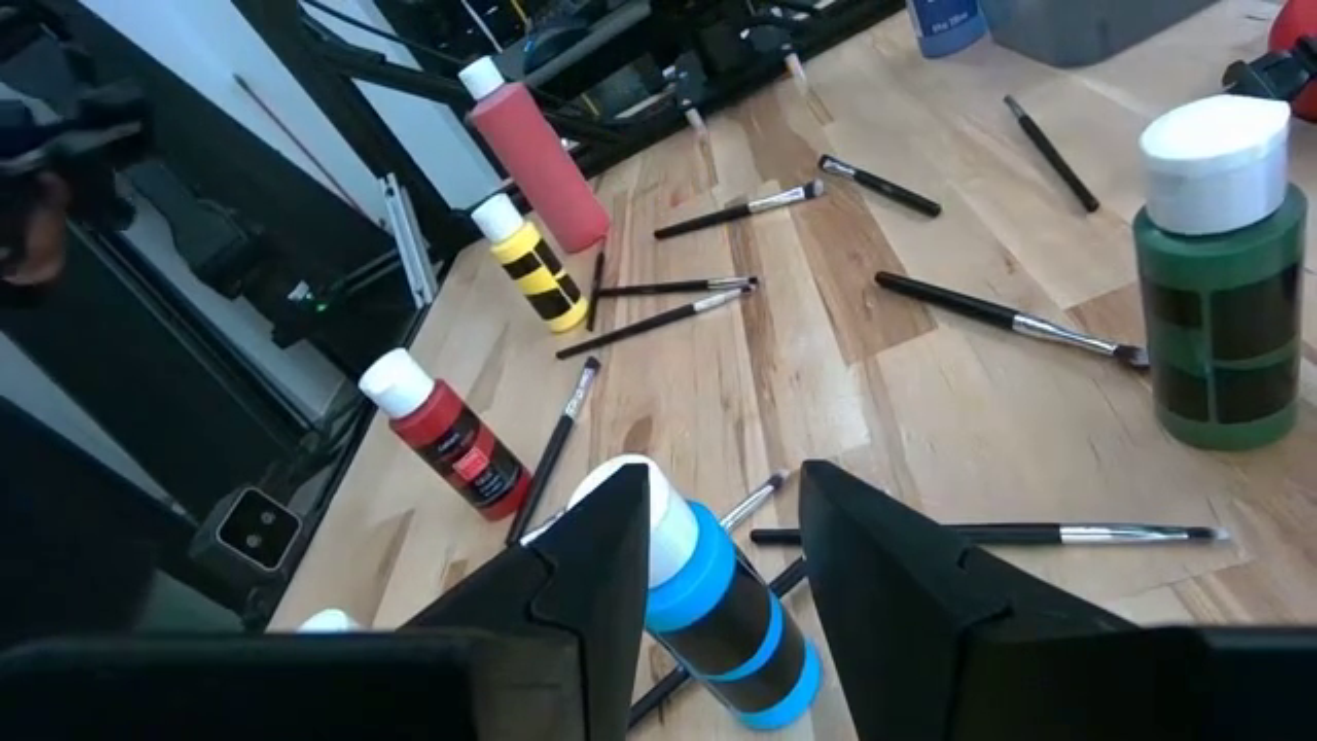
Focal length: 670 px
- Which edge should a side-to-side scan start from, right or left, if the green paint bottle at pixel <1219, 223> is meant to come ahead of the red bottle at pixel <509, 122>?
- Right.
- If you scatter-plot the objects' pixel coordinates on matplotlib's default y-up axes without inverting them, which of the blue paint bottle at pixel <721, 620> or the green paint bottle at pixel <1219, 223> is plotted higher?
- The blue paint bottle.
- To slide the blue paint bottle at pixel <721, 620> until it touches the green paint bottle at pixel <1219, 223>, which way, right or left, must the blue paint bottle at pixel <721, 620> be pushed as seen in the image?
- Right.
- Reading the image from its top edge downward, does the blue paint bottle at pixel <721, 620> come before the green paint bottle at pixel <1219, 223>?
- No.
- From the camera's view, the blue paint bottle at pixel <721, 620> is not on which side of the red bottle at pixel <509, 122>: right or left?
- Left.
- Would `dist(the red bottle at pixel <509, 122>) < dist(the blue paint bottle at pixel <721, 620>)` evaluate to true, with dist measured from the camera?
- No.
